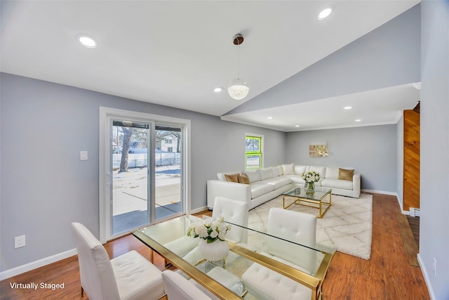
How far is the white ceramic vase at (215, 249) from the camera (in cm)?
141.3
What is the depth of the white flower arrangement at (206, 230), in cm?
141.4
